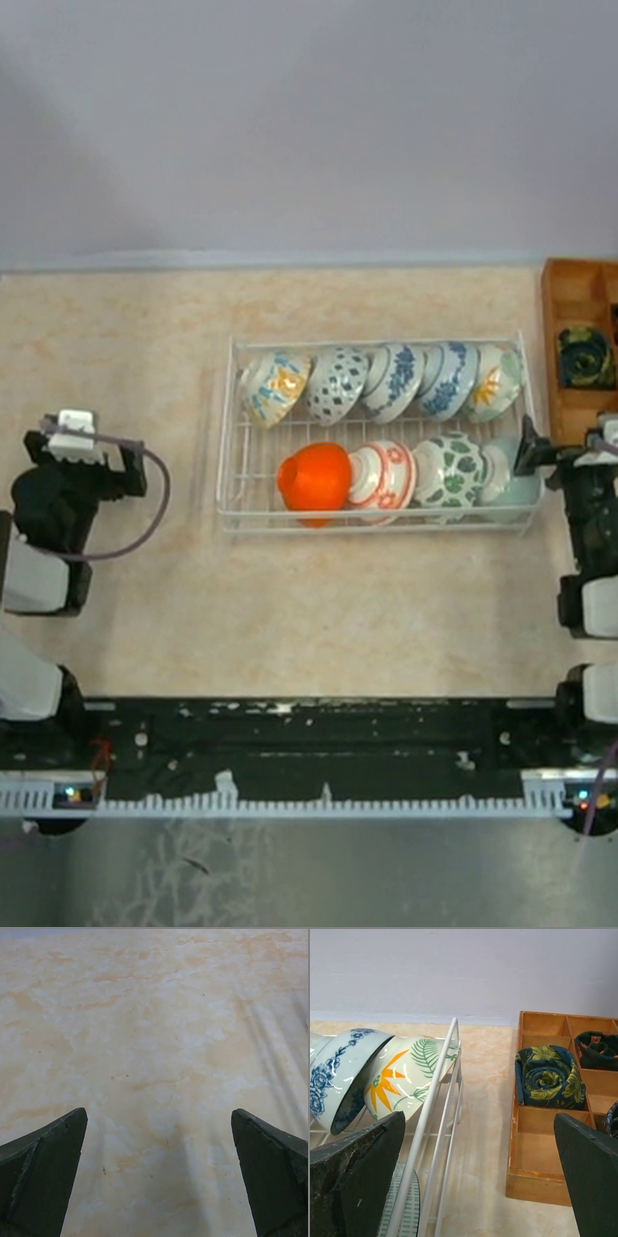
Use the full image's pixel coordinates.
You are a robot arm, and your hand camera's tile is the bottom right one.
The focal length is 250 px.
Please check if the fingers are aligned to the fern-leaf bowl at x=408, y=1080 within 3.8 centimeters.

No.

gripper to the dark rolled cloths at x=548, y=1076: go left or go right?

Right.

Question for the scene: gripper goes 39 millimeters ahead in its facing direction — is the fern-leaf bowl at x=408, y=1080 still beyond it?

Yes.

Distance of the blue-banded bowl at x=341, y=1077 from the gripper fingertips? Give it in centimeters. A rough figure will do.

~13 centimeters.

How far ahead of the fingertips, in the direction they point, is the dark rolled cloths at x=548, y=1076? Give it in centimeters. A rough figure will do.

~14 centimeters.

